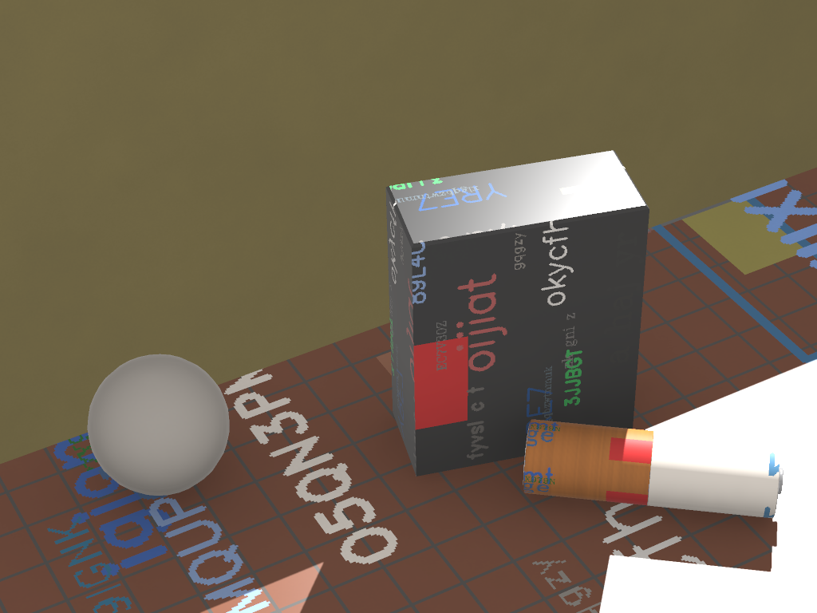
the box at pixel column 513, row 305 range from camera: 51 centimeters
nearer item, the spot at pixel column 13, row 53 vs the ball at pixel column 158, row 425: the ball at pixel column 158, row 425
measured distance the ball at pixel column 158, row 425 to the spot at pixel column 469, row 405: 9 centimeters
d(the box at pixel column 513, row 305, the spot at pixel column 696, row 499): 7 centimeters
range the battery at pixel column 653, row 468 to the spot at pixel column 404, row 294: 8 centimeters
